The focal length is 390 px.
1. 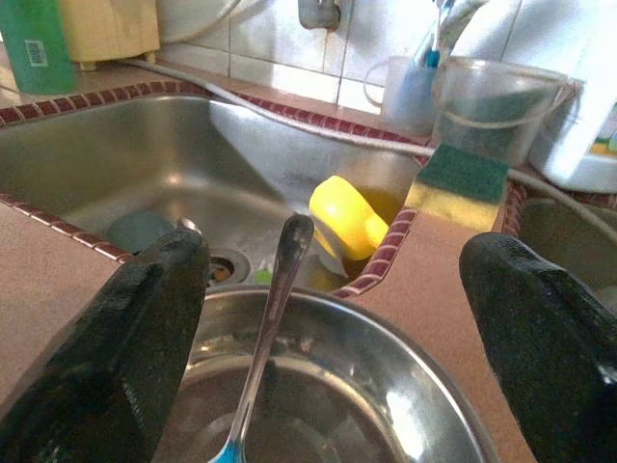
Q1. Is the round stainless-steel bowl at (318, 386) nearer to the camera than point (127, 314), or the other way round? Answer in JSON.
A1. {"answer": "point (127, 314)"}

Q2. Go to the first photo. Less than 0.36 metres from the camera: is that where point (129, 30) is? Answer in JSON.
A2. {"answer": false}

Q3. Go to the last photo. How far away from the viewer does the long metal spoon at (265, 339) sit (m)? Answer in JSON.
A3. {"answer_m": 0.160}

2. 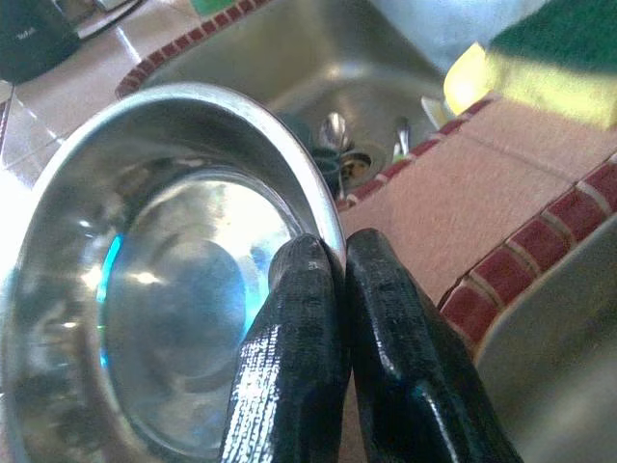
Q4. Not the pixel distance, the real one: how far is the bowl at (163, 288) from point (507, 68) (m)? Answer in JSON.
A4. {"answer_m": 0.192}

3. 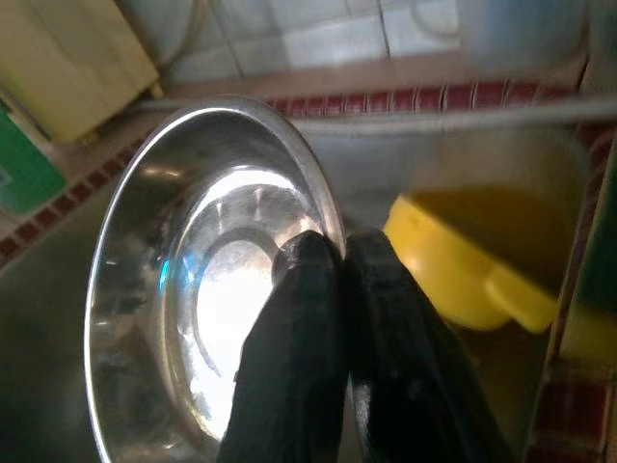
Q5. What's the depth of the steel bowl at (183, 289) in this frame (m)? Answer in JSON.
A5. {"answer_m": 0.193}

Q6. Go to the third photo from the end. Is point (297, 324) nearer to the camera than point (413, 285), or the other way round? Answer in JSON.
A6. {"answer": "point (297, 324)"}

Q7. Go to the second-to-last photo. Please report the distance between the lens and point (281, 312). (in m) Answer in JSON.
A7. {"answer_m": 0.066}

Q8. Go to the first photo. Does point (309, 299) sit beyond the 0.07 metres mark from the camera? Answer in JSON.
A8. {"answer": true}

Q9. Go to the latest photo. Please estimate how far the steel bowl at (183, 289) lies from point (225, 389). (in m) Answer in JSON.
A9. {"answer_m": 0.054}

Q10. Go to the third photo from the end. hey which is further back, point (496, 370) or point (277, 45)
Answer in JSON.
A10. {"answer": "point (277, 45)"}

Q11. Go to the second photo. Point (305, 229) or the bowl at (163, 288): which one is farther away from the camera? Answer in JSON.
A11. {"answer": "bowl at (163, 288)"}

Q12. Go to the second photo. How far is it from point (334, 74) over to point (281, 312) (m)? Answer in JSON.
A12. {"answer_m": 0.553}

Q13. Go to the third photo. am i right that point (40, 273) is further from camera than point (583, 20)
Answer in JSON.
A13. {"answer": true}

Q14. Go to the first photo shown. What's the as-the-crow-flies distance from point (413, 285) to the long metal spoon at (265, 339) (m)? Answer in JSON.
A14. {"answer_m": 0.107}

